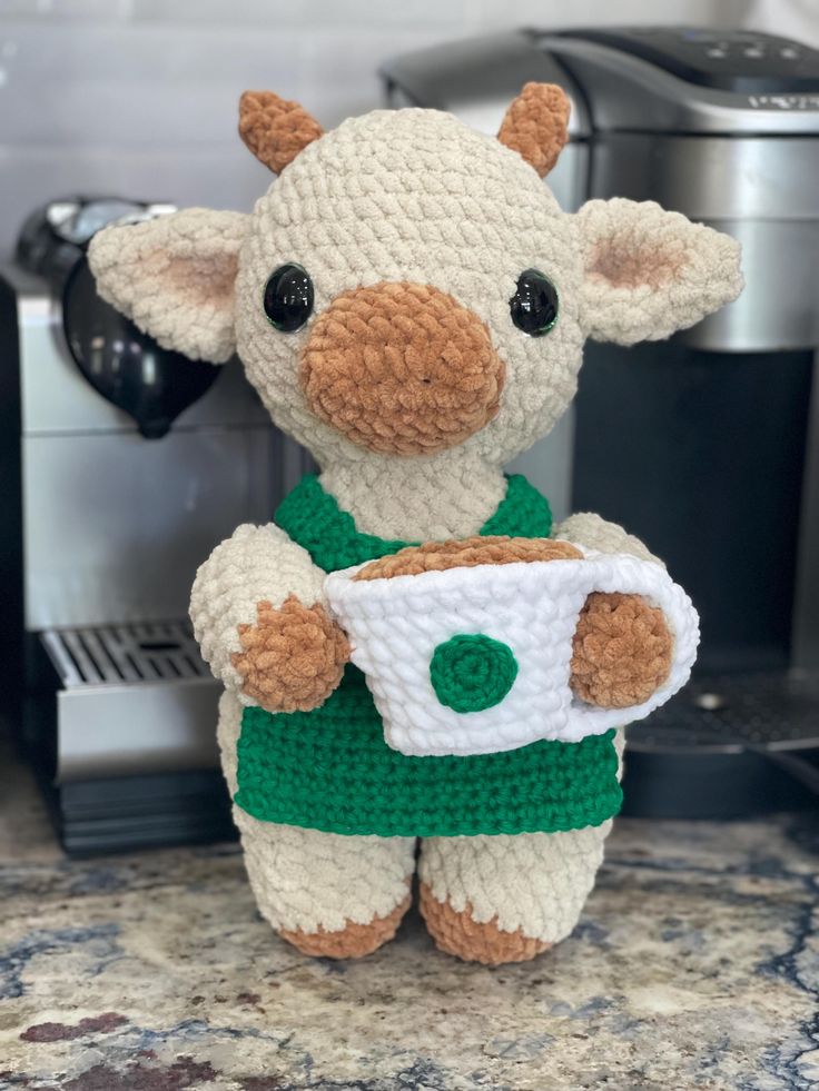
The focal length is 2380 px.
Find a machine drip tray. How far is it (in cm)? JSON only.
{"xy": [128, 737], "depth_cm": 96.8}
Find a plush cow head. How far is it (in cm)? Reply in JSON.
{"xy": [414, 279], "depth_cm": 83.1}
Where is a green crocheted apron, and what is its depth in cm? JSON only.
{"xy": [392, 782], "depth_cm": 86.9}
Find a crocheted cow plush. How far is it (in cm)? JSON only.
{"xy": [410, 450], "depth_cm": 84.1}
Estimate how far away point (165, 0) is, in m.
1.170
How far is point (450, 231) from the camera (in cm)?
83.5
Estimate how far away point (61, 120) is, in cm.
117.2
